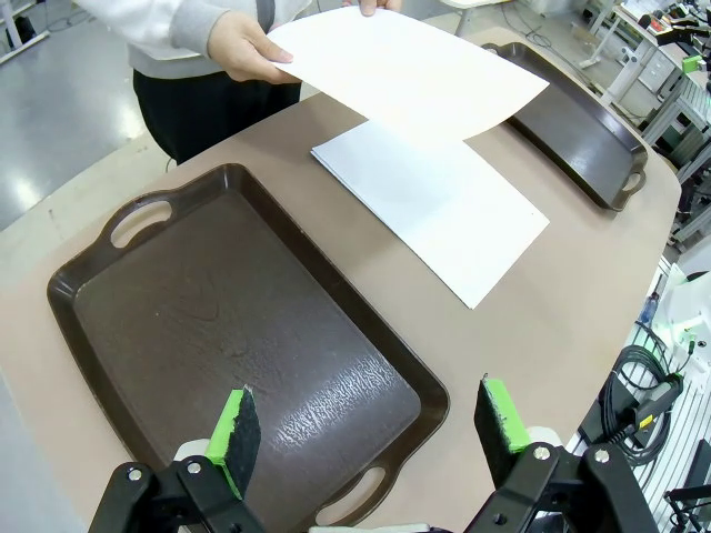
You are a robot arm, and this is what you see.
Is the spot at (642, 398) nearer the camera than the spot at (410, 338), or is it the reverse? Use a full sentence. In the comparison between the spot at (642, 398) and the spot at (410, 338), the closer to the camera is the spot at (410, 338).
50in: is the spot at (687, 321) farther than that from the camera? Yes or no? no
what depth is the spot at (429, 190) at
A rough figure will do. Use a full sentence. In this image, the depth of the spot at (429, 190) is roughly 21in.
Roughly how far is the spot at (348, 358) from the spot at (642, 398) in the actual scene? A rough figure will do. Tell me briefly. Straight-line distance, the spot at (348, 358) to the spot at (642, 398): 24in.
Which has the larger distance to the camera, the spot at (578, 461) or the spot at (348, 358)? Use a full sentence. Depth comparison of the spot at (578, 461) and the spot at (348, 358): the farther is the spot at (348, 358).
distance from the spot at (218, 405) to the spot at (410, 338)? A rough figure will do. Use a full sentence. The 3D distance between the spot at (218, 405) and the spot at (410, 338) comes to 9in.
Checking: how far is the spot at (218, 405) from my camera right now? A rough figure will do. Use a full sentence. Looking through the camera, the spot at (218, 405) is about 14in away.
